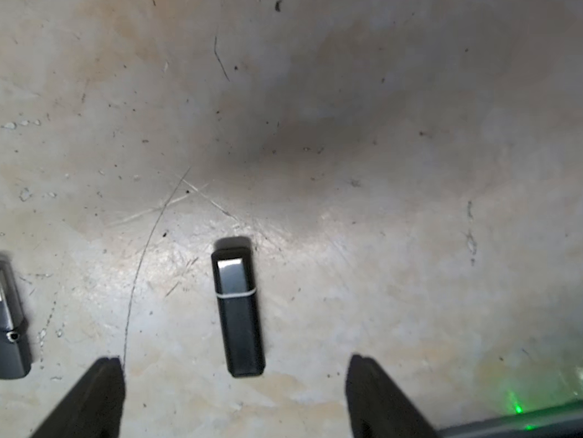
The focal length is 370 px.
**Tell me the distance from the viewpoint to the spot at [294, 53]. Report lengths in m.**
0.139

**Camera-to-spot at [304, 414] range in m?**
0.195

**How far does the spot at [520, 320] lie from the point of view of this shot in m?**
0.191

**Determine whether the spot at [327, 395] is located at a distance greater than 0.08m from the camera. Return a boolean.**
True

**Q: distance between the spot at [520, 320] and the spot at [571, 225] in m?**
0.043

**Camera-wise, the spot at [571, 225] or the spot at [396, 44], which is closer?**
spot at [396, 44]

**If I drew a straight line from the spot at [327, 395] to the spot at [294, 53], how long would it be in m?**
0.146

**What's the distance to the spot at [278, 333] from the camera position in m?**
0.179

